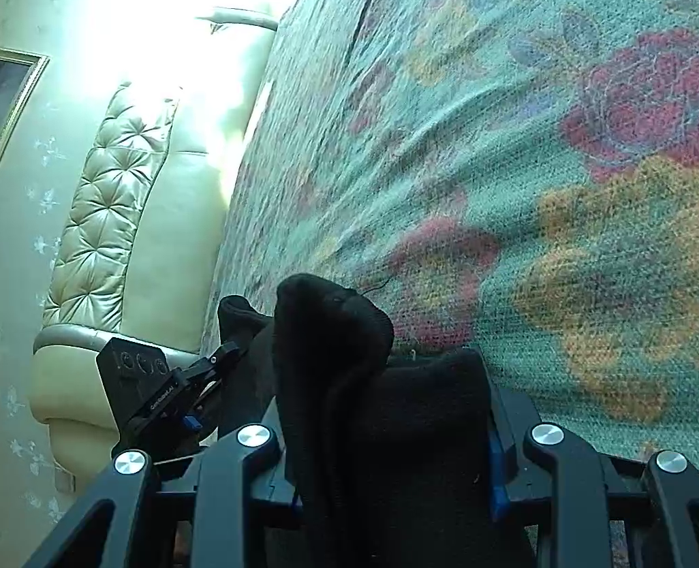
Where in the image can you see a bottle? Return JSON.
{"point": null}
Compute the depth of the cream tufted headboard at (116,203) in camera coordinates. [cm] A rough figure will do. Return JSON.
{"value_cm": 122}
